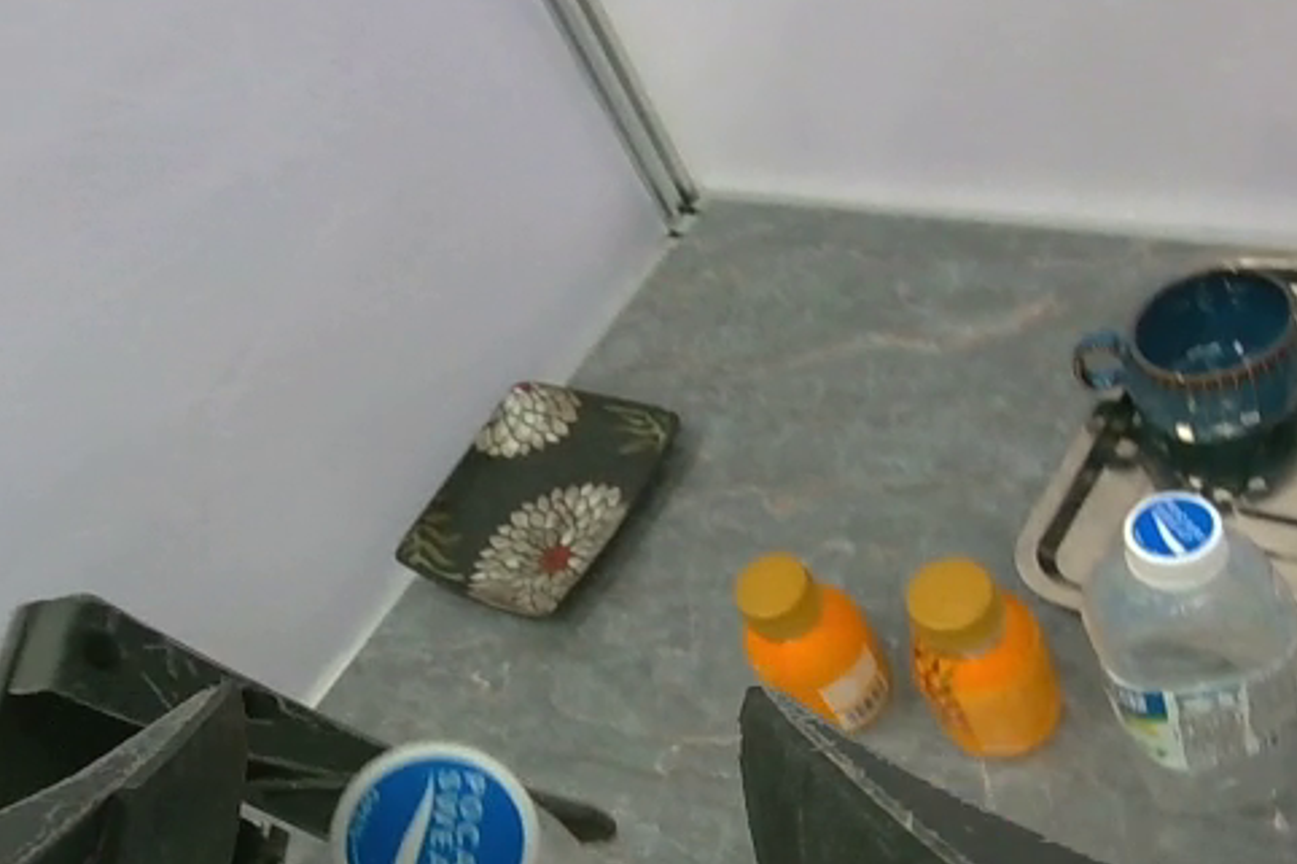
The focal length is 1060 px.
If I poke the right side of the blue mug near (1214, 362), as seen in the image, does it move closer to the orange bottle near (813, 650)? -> yes
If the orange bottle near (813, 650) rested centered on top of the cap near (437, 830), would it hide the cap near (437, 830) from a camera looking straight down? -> yes
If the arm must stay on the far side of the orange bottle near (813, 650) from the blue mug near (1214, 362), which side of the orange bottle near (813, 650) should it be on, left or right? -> left
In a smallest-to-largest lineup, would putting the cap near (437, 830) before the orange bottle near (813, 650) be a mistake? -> no
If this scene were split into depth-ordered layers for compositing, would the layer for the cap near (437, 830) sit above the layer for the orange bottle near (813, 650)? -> yes
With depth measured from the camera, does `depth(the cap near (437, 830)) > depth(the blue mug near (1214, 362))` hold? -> no
